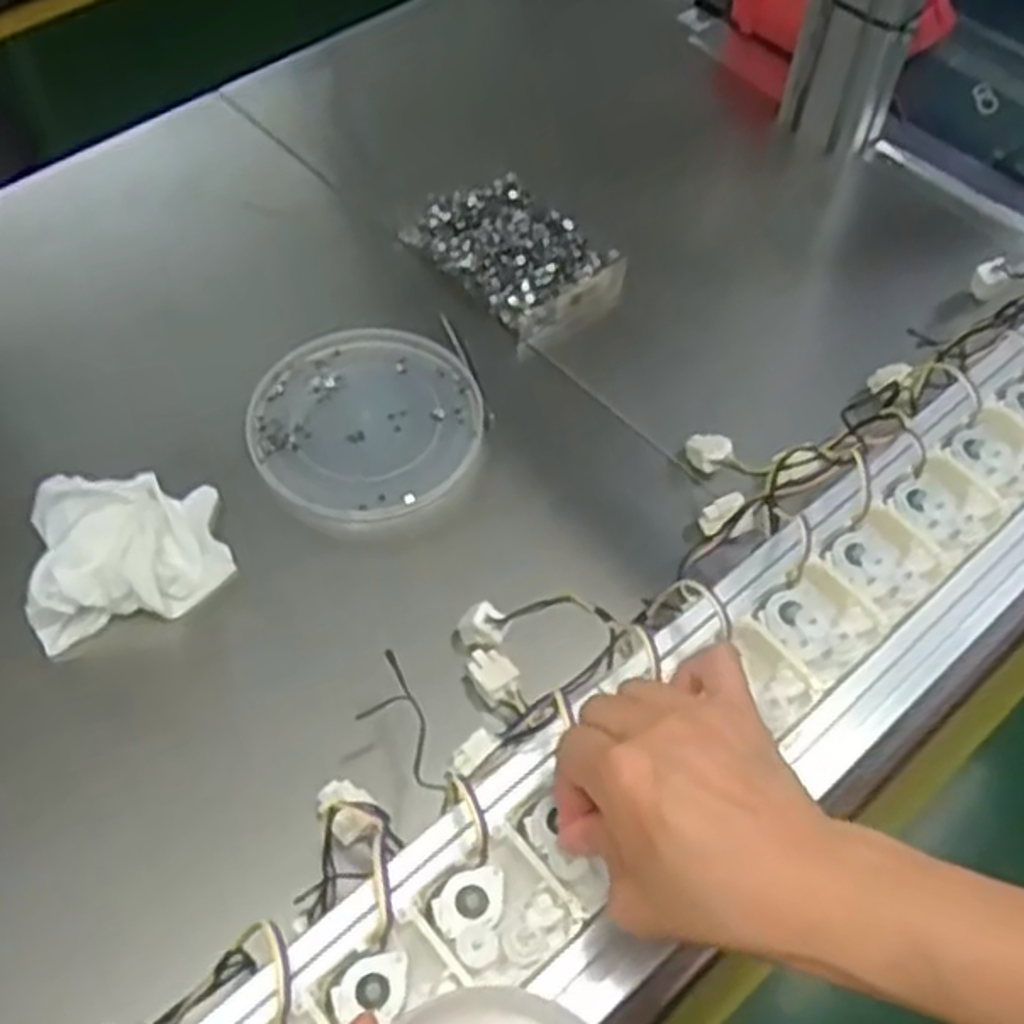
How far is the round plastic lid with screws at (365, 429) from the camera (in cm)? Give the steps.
Edge pixels: (245, 429), (484, 429)
Actual span ≈ 17.0 cm
Span in pixels = 484 − 245 = 239 px
Focal length ≈ 1090 px
Distance = focal length × actual span ÷ span in pixels = 1090 × 17.0 ÷ 239 = 77.5 cm
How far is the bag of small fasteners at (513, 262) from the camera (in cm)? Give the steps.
Edge pixels: (448, 192), (591, 322)
Actual span ≈ 15.3 cm
Span in pixels = √((591 − 448)² + (322 − 192)²) = 193 px
Distance = focal length × actual span ÷ span in pixels = 1090 × 15.3 ÷ 193 = 86.4 cm
